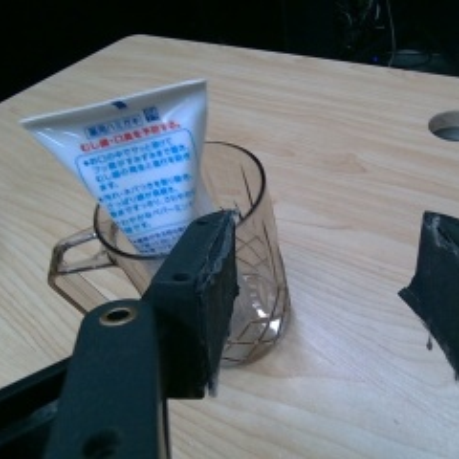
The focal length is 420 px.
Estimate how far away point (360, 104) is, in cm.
40.8
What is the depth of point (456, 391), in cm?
20.5
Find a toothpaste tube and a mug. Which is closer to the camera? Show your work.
Toothpaste tube: at (127, 142), depth ~ 14.6 cm
Mug: at (234, 161), depth ~ 21.0 cm
Compare the depths: 14.6 < 21.0
Closer to the camera: toothpaste tube
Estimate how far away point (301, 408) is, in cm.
21.0
